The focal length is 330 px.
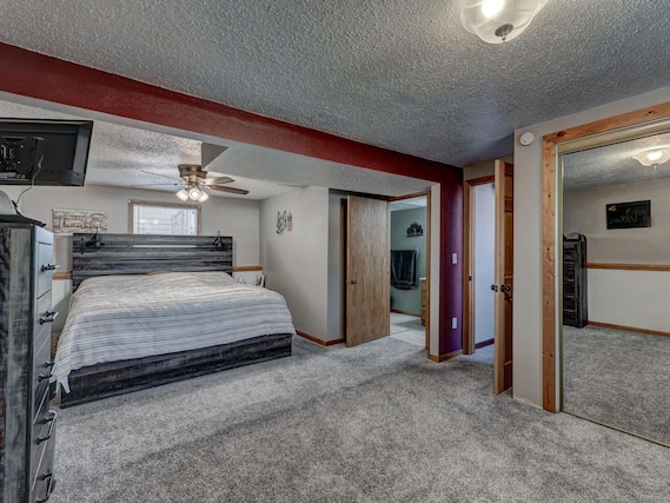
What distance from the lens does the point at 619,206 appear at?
2.26 m

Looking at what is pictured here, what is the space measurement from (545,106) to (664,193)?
957mm

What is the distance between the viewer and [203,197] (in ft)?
13.8

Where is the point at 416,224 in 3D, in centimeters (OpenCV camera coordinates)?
(163, -54, 647)

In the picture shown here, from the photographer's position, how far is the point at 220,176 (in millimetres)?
4387

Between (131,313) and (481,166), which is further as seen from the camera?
(481,166)

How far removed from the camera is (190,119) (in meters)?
2.17

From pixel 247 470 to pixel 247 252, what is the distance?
15.6 ft

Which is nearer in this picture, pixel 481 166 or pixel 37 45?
pixel 37 45

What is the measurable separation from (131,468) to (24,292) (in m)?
1.43

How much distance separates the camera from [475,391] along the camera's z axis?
284 centimetres

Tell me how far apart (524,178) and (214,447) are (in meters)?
2.97

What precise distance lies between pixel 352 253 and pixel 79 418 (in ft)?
10.1

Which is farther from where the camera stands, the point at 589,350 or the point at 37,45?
the point at 589,350

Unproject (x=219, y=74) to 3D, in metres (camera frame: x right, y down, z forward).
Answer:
(-0.65, -1.00, 1.90)

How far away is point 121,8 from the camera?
4.61 feet

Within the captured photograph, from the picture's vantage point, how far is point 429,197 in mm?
3959

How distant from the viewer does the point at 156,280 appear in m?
4.94

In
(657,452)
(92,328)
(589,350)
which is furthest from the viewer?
(92,328)

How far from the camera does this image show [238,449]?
2118mm

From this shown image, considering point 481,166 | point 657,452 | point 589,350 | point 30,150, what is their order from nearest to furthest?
1. point 30,150
2. point 657,452
3. point 589,350
4. point 481,166

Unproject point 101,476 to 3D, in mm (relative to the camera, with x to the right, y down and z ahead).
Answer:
(-1292, 1252, 1909)

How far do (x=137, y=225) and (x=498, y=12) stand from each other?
5.78 metres
